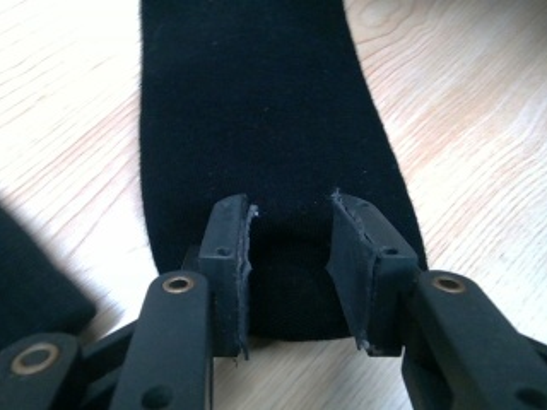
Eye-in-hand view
The distance separating the surface at (x=134, y=272) and the surface at (x=182, y=58) is roughly 74 mm.
The distance separating the surface at (x=132, y=122) and the surface at (x=173, y=77) is roughly 20 mm.
The distance separating the surface at (x=330, y=87) and the surface at (x=253, y=349) is roughly 90 mm.
In this image, the depth of the surface at (x=11, y=282) is roughly 81 mm.
In the comparison between the surface at (x=330, y=87) and the surface at (x=134, y=272), the closer to the camera is the surface at (x=134, y=272).
Of the surface at (x=132, y=122) and the surface at (x=253, y=349), the one sitting further away is the surface at (x=132, y=122).
